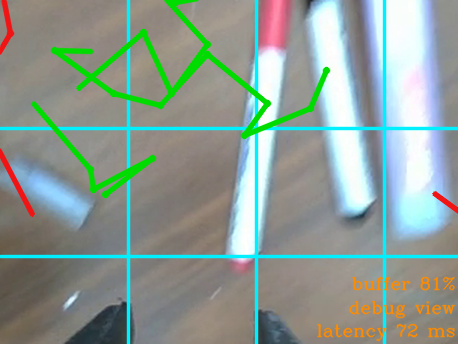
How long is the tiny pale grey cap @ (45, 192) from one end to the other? It's about 42 mm long.
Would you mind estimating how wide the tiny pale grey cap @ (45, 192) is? About 17 mm across.
